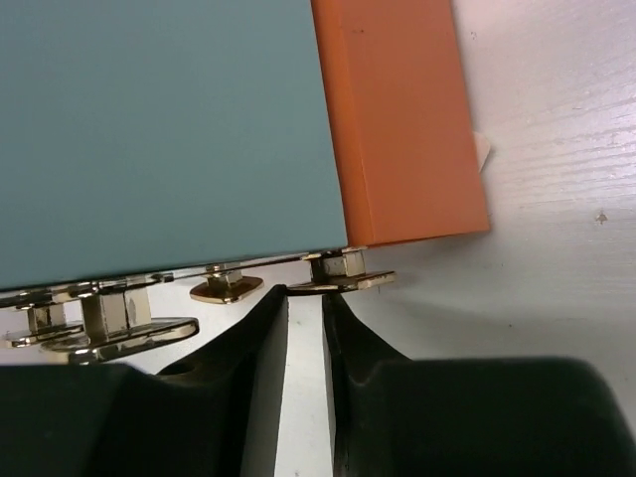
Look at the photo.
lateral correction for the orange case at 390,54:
24 mm to the right.
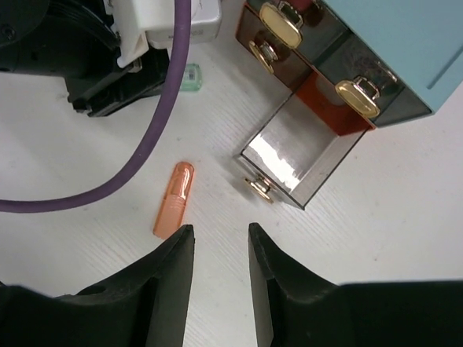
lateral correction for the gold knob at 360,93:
103 mm to the right.
